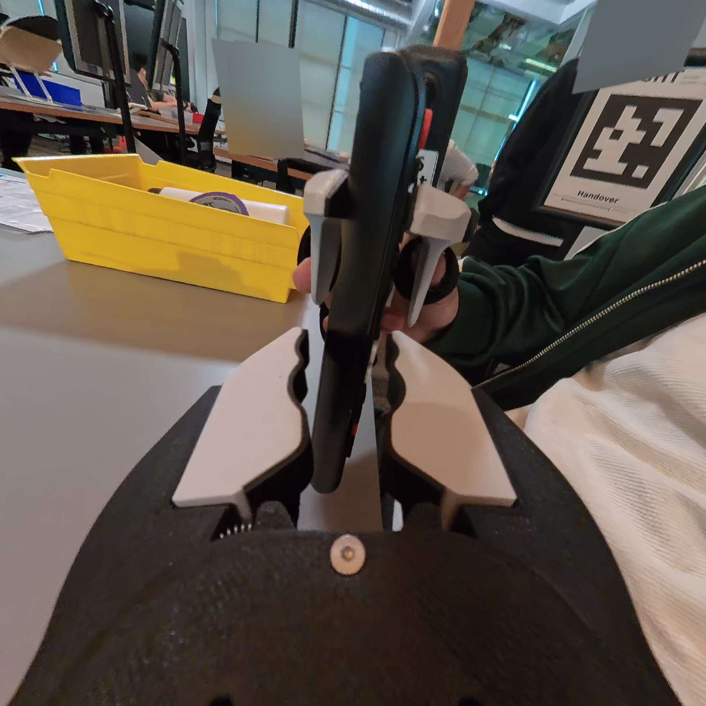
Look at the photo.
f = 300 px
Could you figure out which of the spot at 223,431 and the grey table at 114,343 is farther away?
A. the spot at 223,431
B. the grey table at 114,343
B.
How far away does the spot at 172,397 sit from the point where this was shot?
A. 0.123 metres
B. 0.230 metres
B.
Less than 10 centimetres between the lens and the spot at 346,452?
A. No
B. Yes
A.
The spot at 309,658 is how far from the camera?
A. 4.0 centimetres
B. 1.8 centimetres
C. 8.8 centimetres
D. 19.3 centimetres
A.
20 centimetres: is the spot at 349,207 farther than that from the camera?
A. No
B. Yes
A.
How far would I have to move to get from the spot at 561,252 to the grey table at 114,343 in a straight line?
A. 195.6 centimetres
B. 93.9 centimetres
B.
